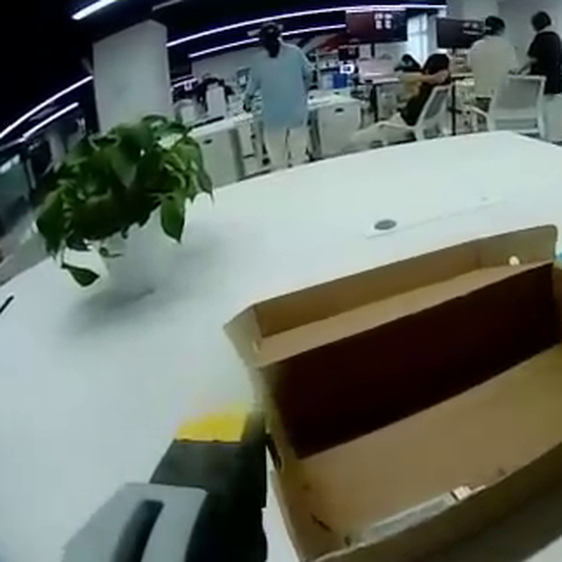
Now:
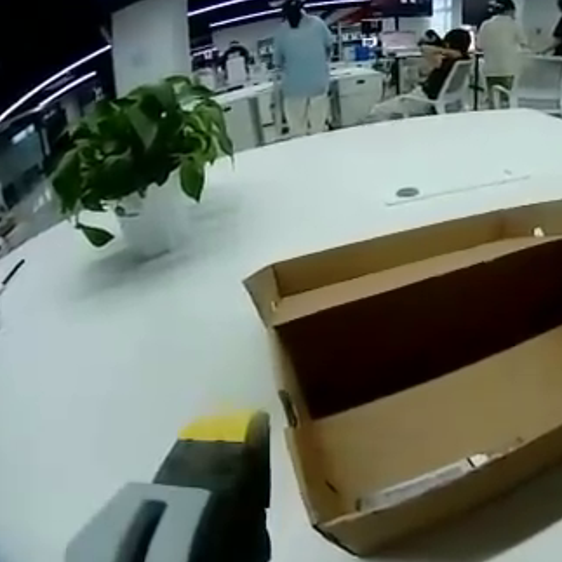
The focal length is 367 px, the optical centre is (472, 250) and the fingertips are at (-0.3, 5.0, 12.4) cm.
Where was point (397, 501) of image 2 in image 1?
[383, 537]
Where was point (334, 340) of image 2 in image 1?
[318, 379]
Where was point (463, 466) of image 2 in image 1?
[447, 500]
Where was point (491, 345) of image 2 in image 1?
[474, 375]
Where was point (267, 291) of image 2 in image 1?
[248, 333]
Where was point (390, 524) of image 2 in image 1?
[379, 557]
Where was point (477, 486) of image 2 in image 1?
[462, 518]
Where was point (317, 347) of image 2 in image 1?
[301, 387]
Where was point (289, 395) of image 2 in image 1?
[274, 438]
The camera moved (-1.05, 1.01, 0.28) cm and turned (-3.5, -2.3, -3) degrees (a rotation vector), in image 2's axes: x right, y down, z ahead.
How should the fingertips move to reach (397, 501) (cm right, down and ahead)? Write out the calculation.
Same point in image 1: (383, 537)
Lens distortion: too large to triangulate
Estimated depth ≈ 14.1 cm
Right of the camera ≈ -3.6 cm
Down from the camera ≈ 11.8 cm
Offset = (right, down, depth) - fingertips = (-3.6, 11.8, 14.1) - (-0.3, 5.0, 12.4) = (-3.3, 6.8, 1.7) cm
Is that point where the fingertips would close? no
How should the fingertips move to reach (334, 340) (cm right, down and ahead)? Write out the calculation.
Same point in image 1: (318, 379)
Lens distortion: too large to triangulate
Estimated depth ≈ 26.3 cm
Right of the camera ≈ -10.6 cm
Down from the camera ≈ 6.9 cm
Offset = (right, down, depth) - fingertips = (-10.6, 6.9, 26.3) - (-0.3, 5.0, 12.4) = (-10.3, 1.9, 13.9) cm
Is that point where the fingertips would close? no
